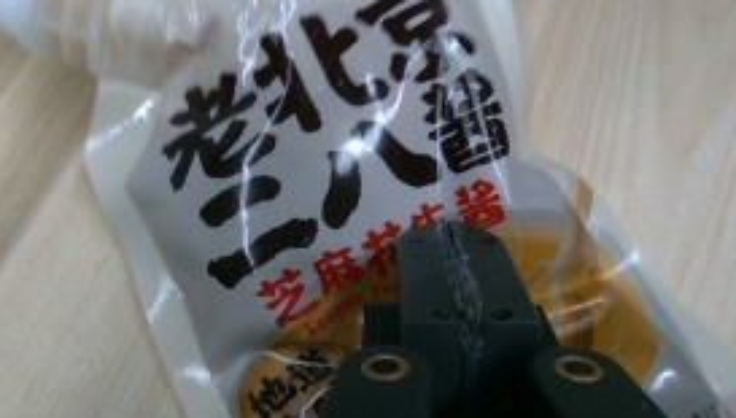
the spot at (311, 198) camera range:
9cm.
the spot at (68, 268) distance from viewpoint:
11cm.
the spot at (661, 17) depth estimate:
14cm.
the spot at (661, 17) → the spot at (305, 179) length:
10cm.
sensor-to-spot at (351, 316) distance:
9cm.
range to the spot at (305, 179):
10cm.
